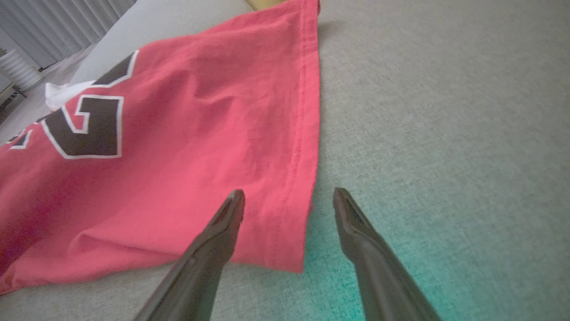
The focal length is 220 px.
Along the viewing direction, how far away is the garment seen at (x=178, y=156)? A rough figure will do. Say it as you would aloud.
one hundred fifty-three millimetres
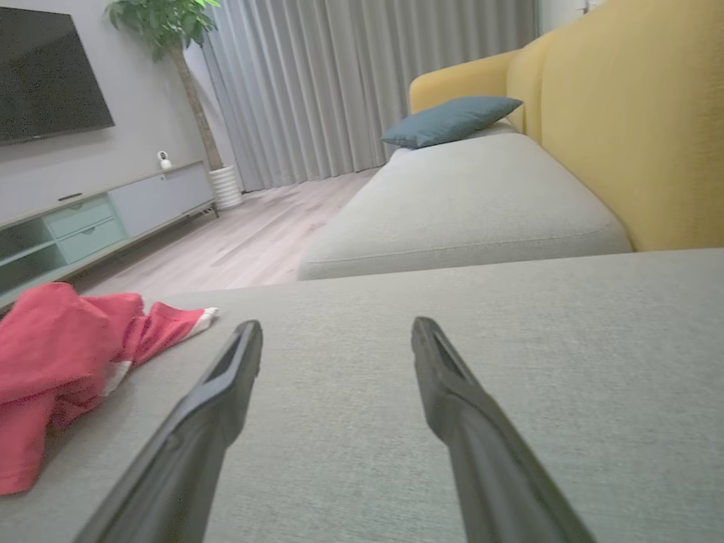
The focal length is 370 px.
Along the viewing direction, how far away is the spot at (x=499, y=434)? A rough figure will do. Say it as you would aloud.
seventy-two millimetres
